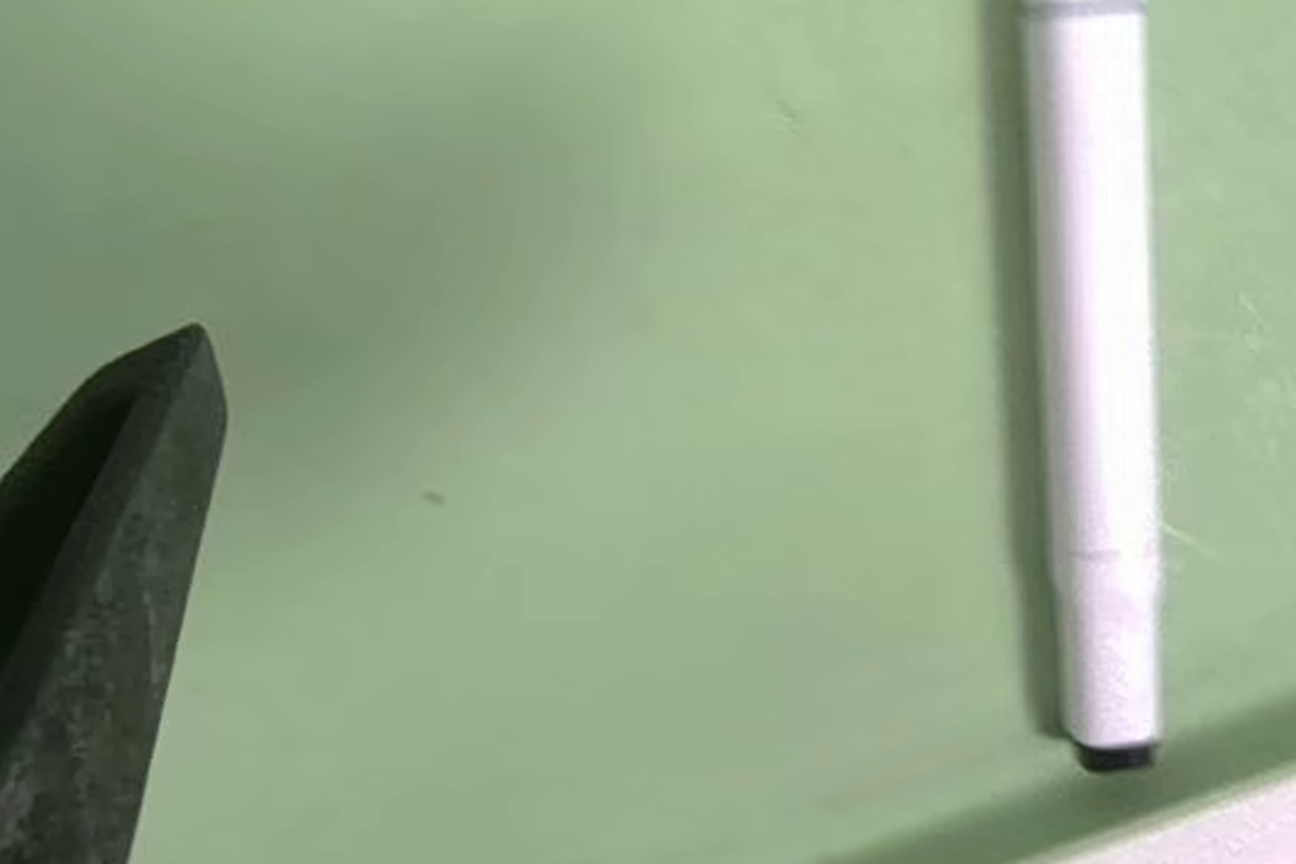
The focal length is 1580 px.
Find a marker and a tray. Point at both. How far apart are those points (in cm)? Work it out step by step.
Marker: at (1089, 255), depth ~ 22.7 cm
Tray: at (96, 162), depth ~ 23.1 cm
Gap in the image plane ~ 14.6 cm
Depth gap = 23.1 - 22.7 = 0.4 cm
Total distance = sqrt(gap in the image plane**2 + depth gap**2) = sqrt(14.6**2 + 0.4**2) = 14.6 cm
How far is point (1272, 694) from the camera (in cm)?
25.2
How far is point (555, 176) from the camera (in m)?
0.235
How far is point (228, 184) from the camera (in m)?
0.233
